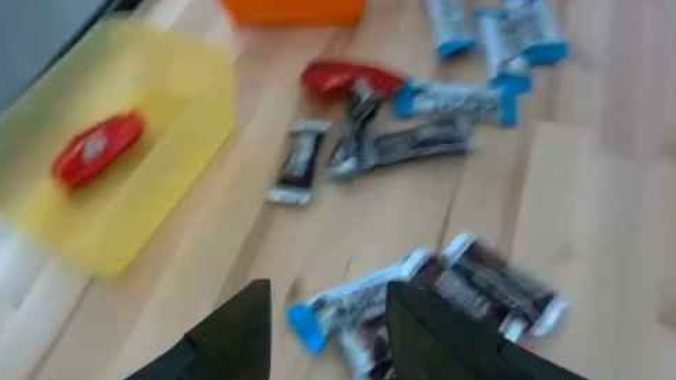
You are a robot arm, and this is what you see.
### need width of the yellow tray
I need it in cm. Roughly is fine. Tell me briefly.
Just about 19 centimeters.

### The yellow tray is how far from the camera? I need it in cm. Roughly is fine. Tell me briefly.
Depth: 39 centimeters.

